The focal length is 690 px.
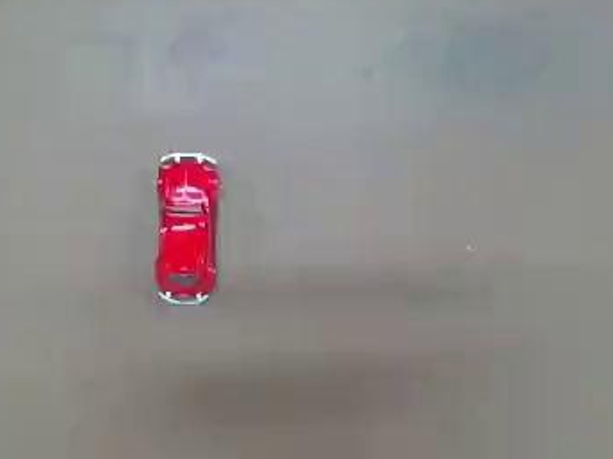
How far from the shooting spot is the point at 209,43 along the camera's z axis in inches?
20.82

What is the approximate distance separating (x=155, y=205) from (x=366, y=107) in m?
0.179

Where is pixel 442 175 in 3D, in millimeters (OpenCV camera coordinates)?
(104, -41, 552)

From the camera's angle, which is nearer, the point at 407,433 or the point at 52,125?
the point at 52,125

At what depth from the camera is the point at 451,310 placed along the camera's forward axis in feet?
1.854

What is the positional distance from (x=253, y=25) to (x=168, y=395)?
11.86 inches

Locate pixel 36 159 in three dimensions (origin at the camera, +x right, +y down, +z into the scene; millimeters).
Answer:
(-211, -55, 529)

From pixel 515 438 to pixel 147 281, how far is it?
0.335 m

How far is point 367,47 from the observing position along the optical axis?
1.762 feet

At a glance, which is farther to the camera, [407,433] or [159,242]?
[407,433]

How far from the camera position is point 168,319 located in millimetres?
551

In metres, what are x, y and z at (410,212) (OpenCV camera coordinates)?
(0.080, -0.012, 0.554)

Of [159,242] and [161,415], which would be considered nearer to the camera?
[159,242]

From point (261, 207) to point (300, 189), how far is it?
33 mm

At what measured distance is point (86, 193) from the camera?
0.535 metres

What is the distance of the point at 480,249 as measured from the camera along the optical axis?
56.1 cm

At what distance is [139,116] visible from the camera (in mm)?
531

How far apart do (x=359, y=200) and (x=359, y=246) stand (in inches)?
1.44

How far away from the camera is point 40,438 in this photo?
55.6 centimetres

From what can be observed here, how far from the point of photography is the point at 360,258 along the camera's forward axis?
1.822ft

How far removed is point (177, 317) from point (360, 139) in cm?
20.2
